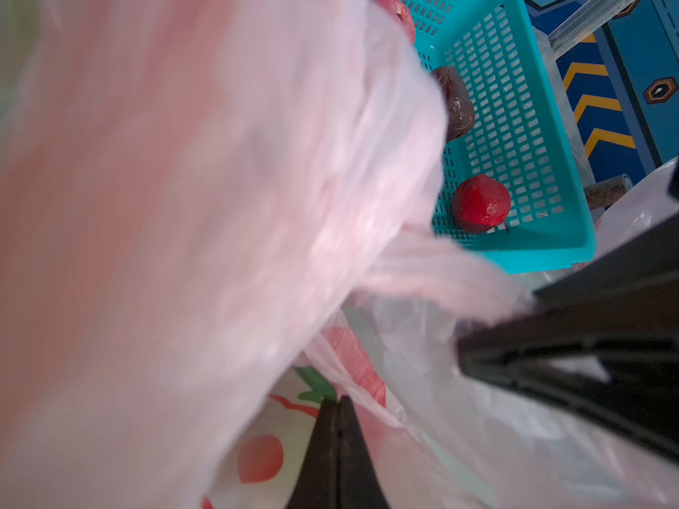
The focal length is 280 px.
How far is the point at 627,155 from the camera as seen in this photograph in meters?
0.591

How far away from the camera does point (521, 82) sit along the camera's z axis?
324mm

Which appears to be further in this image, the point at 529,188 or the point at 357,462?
the point at 529,188

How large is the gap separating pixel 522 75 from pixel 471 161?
9.9cm

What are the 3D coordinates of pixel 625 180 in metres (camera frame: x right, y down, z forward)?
(0.460, -0.112, 0.456)

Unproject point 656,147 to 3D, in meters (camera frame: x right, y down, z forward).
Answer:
(0.621, -0.197, 0.555)

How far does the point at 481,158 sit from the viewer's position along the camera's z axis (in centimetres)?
35.7

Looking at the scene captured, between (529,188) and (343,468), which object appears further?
(529,188)

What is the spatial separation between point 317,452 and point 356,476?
11mm

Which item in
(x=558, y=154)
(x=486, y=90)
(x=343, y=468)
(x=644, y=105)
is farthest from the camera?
(x=644, y=105)

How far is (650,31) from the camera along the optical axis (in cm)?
55.5

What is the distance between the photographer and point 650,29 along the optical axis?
0.555 m

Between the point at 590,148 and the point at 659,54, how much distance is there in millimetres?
177

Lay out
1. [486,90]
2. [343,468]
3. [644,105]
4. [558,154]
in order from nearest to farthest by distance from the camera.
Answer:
[343,468] → [558,154] → [486,90] → [644,105]

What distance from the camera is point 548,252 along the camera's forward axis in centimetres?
23.8

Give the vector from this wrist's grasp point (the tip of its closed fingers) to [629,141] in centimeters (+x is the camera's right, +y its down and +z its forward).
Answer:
(60.3, -26.9, 49.2)

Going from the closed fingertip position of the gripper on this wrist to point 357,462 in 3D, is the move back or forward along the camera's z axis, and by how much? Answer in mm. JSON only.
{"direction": "back", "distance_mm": 29}

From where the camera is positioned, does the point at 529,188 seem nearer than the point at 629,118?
Yes

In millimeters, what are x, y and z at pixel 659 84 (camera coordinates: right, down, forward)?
(622, -310, 549)

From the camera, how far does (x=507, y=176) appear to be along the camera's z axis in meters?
0.333

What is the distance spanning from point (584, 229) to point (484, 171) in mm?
121

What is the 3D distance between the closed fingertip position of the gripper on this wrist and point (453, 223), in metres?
0.293

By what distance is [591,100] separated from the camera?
0.639 metres

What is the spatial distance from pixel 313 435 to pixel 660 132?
831 mm

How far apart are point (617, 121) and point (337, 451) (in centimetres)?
85.6

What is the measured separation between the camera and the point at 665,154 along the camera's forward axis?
1.786ft
